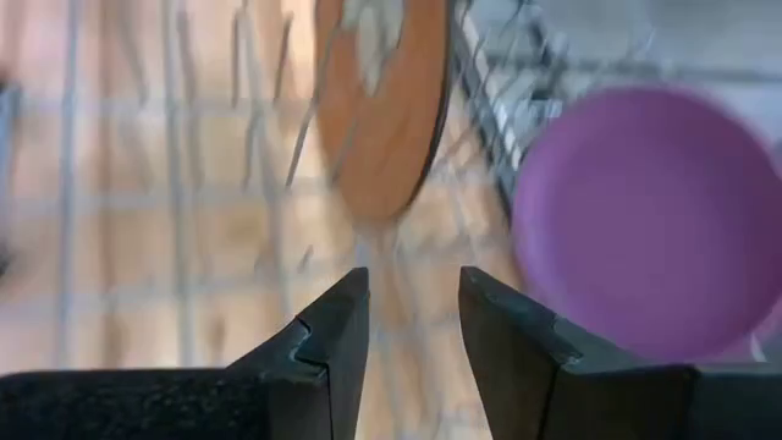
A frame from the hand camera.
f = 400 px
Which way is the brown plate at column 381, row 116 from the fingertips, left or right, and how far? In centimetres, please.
1.6cm to the left
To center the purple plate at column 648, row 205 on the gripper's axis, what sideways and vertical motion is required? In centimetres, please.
16.3cm to the right / 3.1cm down
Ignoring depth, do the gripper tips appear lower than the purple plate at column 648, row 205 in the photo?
yes
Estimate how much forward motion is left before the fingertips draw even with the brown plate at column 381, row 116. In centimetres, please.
15.4cm
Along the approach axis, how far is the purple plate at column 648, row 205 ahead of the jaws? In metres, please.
0.158m
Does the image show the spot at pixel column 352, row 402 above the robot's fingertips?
no
